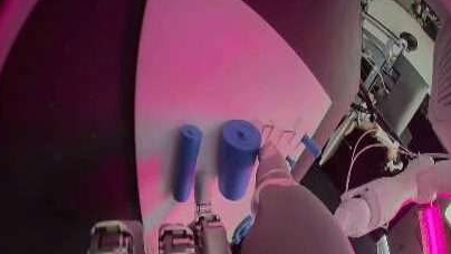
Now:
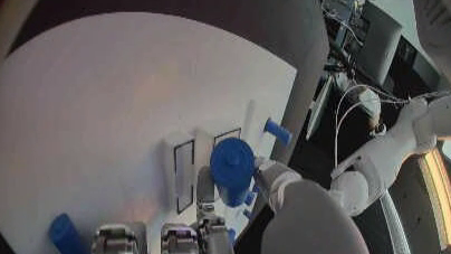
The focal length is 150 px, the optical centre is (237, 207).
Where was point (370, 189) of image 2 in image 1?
[371, 217]
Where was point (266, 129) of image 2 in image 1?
[302, 139]
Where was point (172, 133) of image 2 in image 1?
[258, 114]
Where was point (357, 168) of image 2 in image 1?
[363, 197]
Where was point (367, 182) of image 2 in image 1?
[370, 211]
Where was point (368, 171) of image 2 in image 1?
[372, 203]
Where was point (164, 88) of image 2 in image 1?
[266, 84]
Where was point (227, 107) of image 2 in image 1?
[286, 113]
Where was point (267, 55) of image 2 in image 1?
[317, 85]
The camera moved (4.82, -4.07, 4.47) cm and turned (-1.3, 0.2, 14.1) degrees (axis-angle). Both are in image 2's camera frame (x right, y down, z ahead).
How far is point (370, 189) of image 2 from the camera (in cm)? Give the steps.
In image 1: (371, 217)
Lens distortion: too large to triangulate
Depth by eye ≈ 26.5 cm
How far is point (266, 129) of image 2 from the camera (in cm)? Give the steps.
In image 1: (302, 139)
Lens distortion: too large to triangulate
Depth by eye ≈ 21.7 cm
